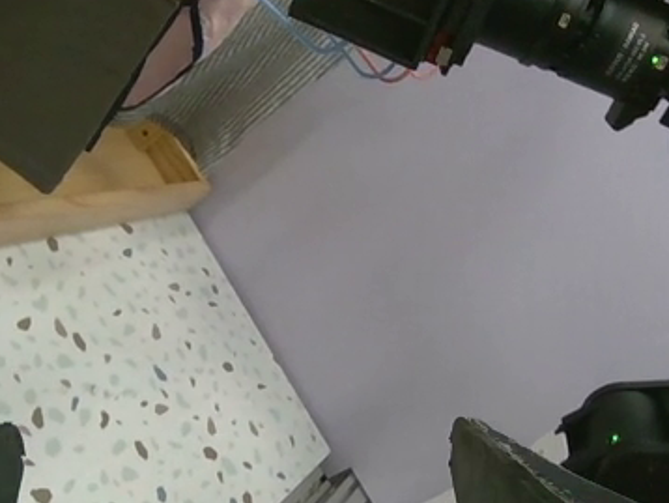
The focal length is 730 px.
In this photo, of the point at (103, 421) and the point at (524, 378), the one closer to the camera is the point at (103, 421).
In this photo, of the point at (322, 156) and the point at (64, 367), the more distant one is the point at (322, 156).
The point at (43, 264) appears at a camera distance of 698 mm.
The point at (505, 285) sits 866 mm from the camera.
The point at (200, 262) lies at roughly 946 mm from the camera.
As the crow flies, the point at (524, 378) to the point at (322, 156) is 364 mm.
